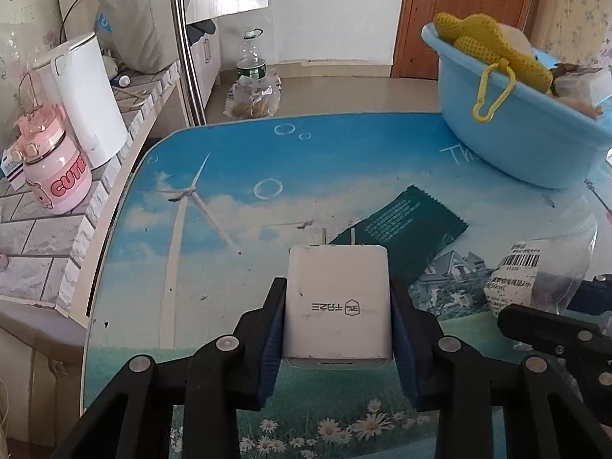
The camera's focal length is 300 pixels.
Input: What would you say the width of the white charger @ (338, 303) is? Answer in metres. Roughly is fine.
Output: 0.04 m.
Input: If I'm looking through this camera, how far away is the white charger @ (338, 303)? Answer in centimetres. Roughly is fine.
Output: 10 cm.
